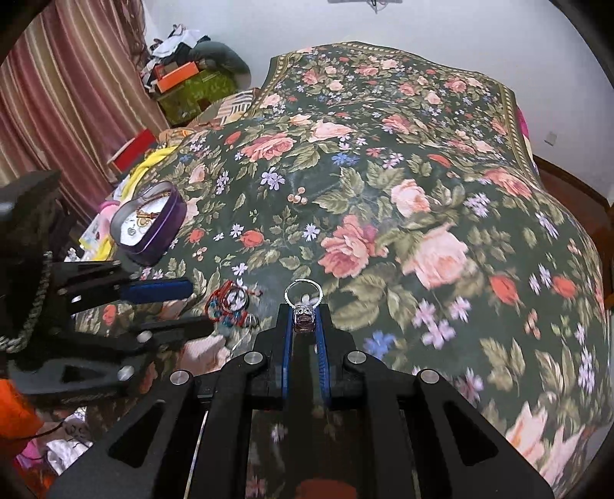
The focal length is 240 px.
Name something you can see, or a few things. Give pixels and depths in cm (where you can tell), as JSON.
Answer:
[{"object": "yellow cloth", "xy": [141, 173]}, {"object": "box", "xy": [149, 222], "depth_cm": 22.1}, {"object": "purple stone", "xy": [304, 317], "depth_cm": 12.2}, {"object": "bedspread", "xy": [423, 192], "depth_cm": 17.3}, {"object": "striped curtain", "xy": [76, 96]}]

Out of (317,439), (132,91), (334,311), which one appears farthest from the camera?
(132,91)

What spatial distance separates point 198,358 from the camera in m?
0.154

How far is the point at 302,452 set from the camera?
0.086m

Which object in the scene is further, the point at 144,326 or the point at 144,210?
the point at 144,210

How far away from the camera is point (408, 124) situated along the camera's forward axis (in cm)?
30.4

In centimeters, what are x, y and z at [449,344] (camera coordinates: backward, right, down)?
(-8.7, 6.9, 4.1)

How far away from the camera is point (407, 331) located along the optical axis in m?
0.105

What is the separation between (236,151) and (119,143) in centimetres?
172.3

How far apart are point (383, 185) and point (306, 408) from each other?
0.172 m

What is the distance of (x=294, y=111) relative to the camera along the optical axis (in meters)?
0.479

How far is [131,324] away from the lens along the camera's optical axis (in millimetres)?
176

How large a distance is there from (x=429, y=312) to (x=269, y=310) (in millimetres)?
109

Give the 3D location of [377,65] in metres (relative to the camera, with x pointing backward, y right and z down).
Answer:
(-0.498, 0.228, -0.546)

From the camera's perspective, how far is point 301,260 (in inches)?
7.40

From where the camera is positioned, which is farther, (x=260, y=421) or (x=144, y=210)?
(x=144, y=210)

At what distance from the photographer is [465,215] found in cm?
13.3

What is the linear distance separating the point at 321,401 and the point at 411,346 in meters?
0.052
